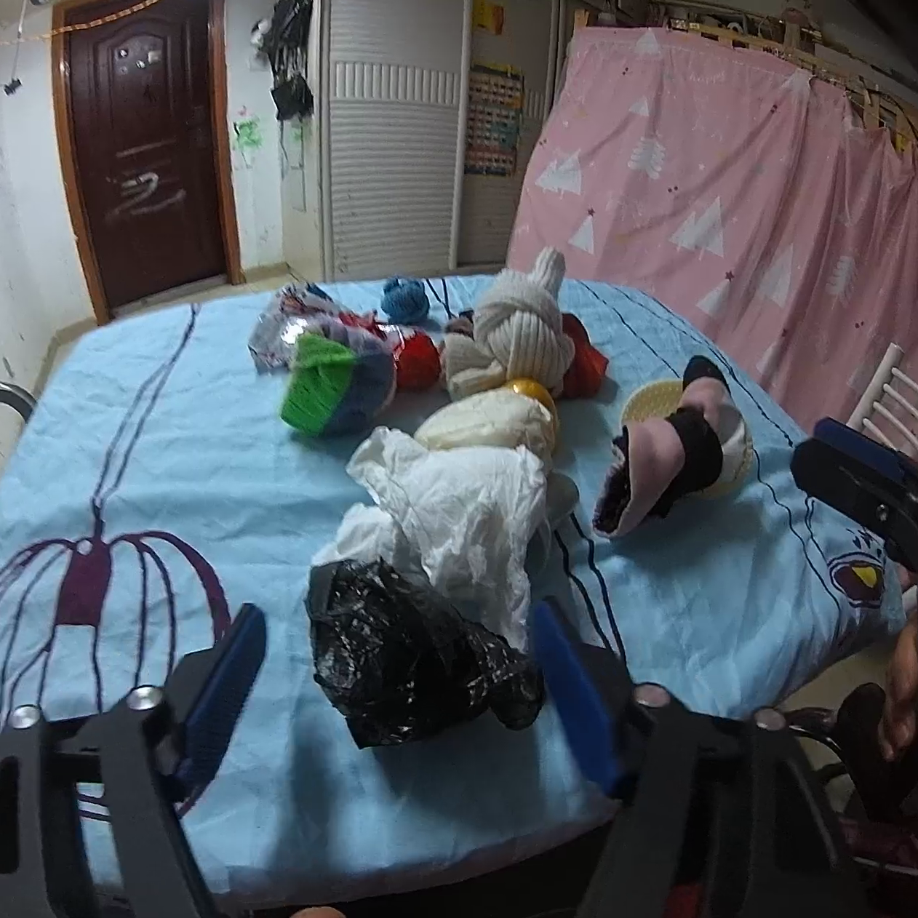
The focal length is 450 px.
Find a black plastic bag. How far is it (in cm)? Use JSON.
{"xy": [399, 661], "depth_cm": 9.4}
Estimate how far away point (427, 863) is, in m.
0.091
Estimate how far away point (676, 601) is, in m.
0.153
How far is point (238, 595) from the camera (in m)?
0.153
